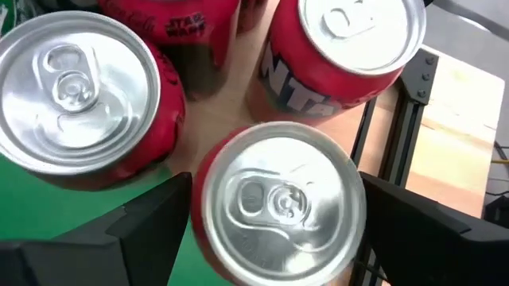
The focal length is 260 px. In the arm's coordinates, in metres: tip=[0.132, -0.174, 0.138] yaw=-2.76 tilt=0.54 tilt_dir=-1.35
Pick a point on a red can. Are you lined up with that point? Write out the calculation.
Red can: pixel (277, 198)
Where the gripper would land: (278, 185)
Offset right in the picture ≈ -0.005 m
Offset up in the picture ≈ -0.004 m
Picture right, in the arm's axes = (cos(yaw), sin(yaw)) = (cos(-2.76), sin(-2.76)) = (-0.928, -0.372)
Picture up, in the arm's axes = (-sin(yaw), cos(yaw)) = (0.372, -0.928)
Move = offset right · picture right + offset up · picture up = -0.005 · (-0.928, -0.372) + (-0.004) · (0.372, -0.928) = (0.003, 0.006) m
Target = tip + move = (0.132, -0.174) + (0.003, 0.006) = (0.135, -0.168) m
Distance to move = √(0.003² + 0.006²) = 0.007 m
Lined up (within 0.02 m)? 0.007 < 0.02, so yes
